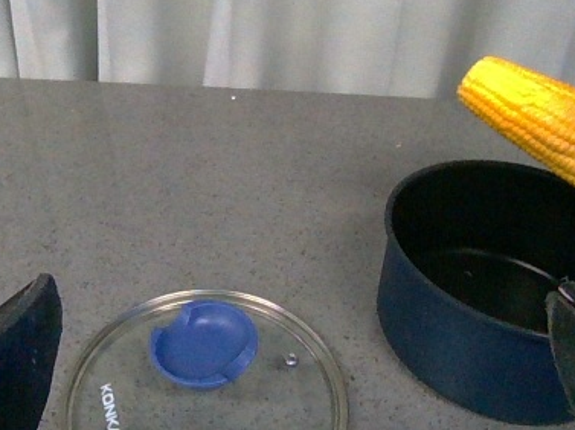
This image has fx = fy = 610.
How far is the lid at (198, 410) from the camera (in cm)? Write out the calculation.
Physical size: about 16.3 cm
Endpoints: (64, 410), (346, 410)
Apparent size = 346 - 64 = 282 px
Depth = focal length * physical size / apparent size = 610 * 16.3 / 282 = 35.3 cm
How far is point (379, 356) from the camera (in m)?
0.39
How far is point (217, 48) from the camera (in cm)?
71.7
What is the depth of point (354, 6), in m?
0.67
